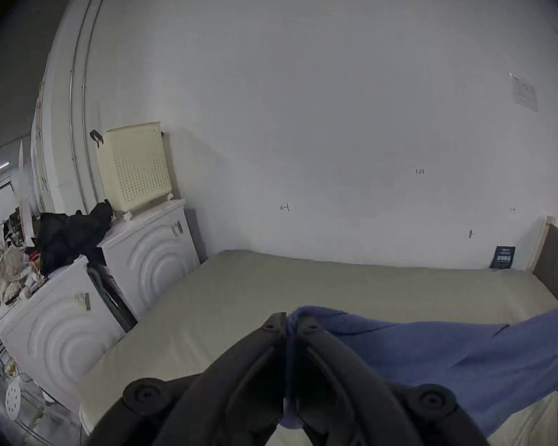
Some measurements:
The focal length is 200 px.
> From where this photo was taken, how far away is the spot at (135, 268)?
approx. 78.3 centimeters
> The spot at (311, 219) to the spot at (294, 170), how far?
approx. 25.4 centimeters
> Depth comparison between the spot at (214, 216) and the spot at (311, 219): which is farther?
the spot at (214, 216)
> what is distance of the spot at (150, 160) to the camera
approx. 97.2 centimeters
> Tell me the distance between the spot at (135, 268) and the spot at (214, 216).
approx. 56.8 centimeters
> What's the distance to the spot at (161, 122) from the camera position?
approx. 109.0 centimeters
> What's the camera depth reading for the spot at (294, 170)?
approx. 91.4 centimeters
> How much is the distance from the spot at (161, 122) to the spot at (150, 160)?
approx. 33.7 centimeters
